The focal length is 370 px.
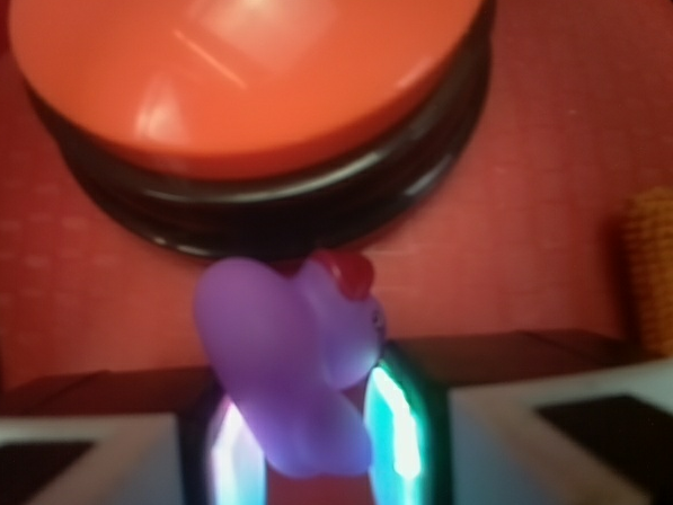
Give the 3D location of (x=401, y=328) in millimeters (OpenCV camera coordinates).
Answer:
(12, 14, 71)

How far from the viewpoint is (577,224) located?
76 millimetres

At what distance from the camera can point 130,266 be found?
0.072 metres

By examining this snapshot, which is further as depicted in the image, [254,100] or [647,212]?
[647,212]

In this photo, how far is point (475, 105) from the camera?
2.61 inches

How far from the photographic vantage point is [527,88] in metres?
0.082

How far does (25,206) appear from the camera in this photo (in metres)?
0.074

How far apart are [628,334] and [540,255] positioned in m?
0.024

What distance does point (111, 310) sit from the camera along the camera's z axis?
0.231 ft

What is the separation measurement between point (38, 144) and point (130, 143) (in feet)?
0.179

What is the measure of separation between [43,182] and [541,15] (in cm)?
12.0

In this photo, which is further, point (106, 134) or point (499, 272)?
point (499, 272)

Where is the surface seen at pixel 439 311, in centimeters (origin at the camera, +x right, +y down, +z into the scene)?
(2.0, 1.1, 7.2)

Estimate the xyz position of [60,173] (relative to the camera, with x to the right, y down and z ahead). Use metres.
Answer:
(-0.060, -0.018, 0.075)

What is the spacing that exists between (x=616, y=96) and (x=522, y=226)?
0.040m

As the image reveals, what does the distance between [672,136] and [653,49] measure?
0.079 feet

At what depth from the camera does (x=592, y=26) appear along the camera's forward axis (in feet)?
0.280

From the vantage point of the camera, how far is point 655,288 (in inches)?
2.51

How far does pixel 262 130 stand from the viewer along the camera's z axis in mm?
44

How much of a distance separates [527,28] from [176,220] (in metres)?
0.088

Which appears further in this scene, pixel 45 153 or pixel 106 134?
pixel 45 153
